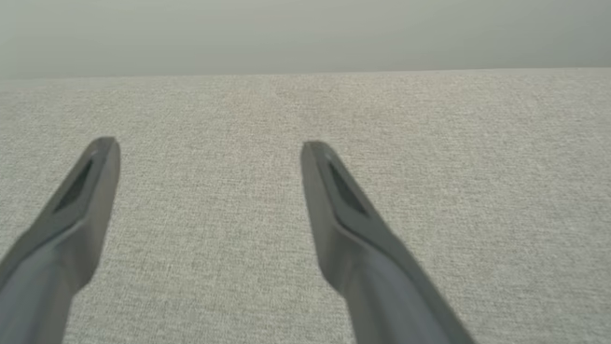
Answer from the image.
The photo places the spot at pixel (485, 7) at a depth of 22.6 inches.
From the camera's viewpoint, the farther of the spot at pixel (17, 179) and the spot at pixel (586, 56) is the spot at pixel (586, 56).
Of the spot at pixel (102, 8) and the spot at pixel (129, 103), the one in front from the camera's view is the spot at pixel (129, 103).
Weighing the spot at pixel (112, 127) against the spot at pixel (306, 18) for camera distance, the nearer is the spot at pixel (112, 127).
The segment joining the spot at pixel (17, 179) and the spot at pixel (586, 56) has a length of 24.7 inches.
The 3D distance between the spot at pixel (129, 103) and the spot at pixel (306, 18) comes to 12.0 inches.
